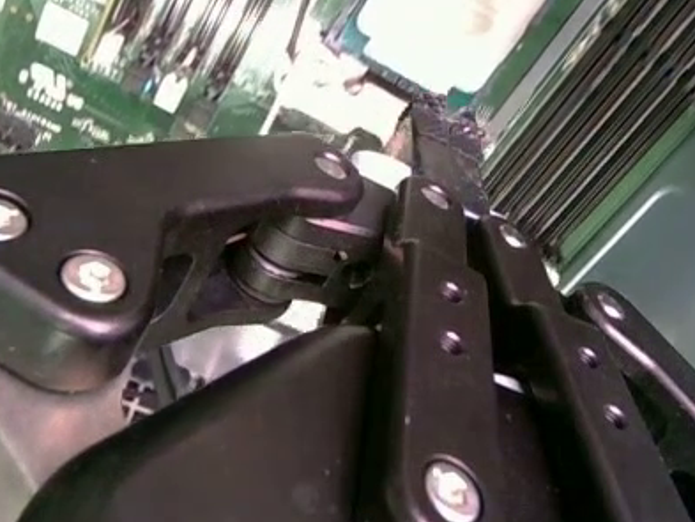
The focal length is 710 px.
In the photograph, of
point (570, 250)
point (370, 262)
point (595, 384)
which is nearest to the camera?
point (595, 384)

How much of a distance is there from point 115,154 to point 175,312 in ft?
0.076

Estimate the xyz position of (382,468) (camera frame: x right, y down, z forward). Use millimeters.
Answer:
(3, 19, 65)

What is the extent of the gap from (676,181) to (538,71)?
5.8 cm

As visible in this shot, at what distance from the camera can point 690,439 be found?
102 mm

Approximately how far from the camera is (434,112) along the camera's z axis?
0.160 m

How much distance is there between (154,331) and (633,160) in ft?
0.586

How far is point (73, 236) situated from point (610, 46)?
177 millimetres

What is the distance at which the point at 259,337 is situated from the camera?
0.982 feet

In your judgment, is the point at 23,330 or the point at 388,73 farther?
the point at 388,73

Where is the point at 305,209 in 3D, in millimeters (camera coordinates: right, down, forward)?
(-6, -8, 106)

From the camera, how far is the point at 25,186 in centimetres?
7.7

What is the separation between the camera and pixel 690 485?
102 mm

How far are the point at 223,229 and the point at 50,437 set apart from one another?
39 mm

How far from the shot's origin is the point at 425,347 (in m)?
0.081

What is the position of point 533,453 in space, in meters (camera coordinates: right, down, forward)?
(0.022, 0.023, 0.084)

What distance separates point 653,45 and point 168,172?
16.5 cm

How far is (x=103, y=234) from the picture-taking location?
3.05 inches

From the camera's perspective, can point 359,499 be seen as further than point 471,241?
No

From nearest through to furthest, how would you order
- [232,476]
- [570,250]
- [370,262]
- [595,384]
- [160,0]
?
1. [232,476]
2. [595,384]
3. [370,262]
4. [160,0]
5. [570,250]

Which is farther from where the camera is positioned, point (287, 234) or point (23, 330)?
point (287, 234)

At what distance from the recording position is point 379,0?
0.626 feet

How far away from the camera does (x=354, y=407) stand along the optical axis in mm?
78
